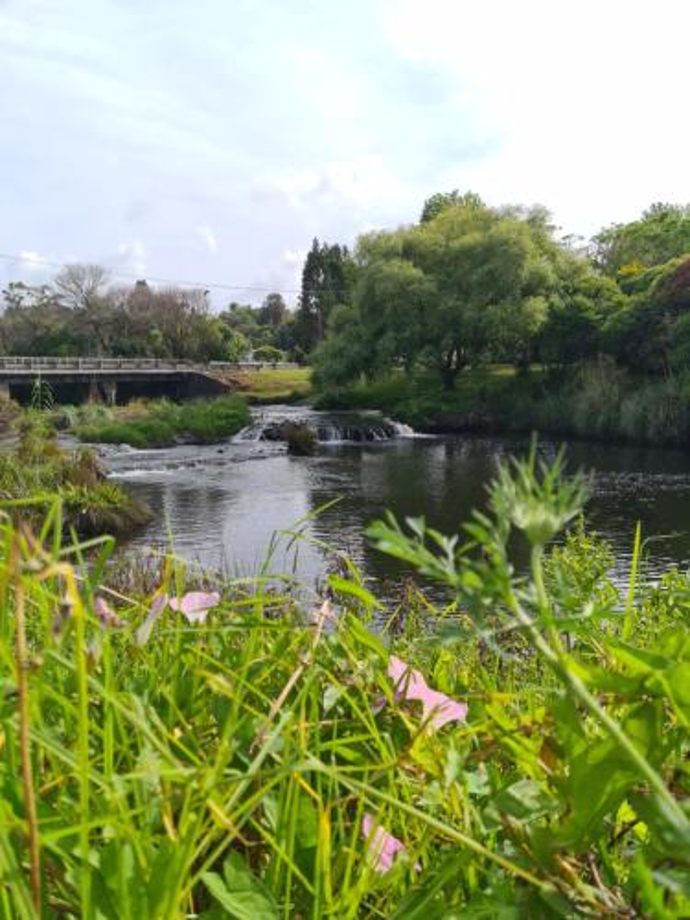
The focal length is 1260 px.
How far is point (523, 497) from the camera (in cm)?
73.7
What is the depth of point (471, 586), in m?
0.74
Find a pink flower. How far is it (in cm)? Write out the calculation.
Pixel: (424, 694)
Opposite edges: (389, 665), (464, 720)
Apparent size = √((464 - 389)² + (720 - 665)²) = 93 px
Physical size ≈ 5.6 cm
Distance = focal length · physical size / apparent size = 1260 · 5.6 / 93 = 75.9 cm
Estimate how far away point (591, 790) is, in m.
0.74
